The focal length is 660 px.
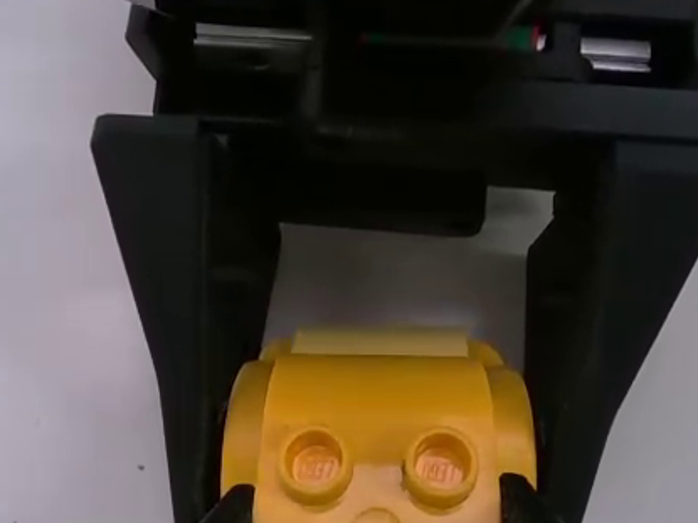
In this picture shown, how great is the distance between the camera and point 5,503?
139mm

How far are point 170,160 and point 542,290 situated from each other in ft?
0.265

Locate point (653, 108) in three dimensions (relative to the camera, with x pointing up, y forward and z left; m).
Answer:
(0.023, 0.098, -0.046)

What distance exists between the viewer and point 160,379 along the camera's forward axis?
0.370 feet

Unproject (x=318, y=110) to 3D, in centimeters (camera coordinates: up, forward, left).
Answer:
(2.3, 10.3, 0.5)

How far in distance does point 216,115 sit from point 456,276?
80 millimetres

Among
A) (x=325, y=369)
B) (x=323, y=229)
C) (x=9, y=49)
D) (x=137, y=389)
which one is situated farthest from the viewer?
(x=9, y=49)

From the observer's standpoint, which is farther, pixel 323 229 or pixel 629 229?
pixel 323 229

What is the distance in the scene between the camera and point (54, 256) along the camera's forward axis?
17.4cm

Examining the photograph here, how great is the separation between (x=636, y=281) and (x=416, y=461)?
0.150ft

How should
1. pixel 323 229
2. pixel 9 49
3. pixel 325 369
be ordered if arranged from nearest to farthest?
pixel 325 369 < pixel 323 229 < pixel 9 49

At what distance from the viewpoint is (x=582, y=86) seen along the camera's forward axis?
0.099 m

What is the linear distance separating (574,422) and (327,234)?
0.089 m

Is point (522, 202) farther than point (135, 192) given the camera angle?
Yes

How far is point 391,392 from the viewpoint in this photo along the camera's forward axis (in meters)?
0.090

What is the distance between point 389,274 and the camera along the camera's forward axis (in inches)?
6.62

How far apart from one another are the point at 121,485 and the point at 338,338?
64mm

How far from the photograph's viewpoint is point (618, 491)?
13.6 cm

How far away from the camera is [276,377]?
0.094 m

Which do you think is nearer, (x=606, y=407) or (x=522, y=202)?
(x=606, y=407)

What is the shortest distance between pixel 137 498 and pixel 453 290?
87 mm

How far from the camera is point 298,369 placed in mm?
96

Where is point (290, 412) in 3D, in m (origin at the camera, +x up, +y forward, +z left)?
(-0.021, 0.089, 0.008)
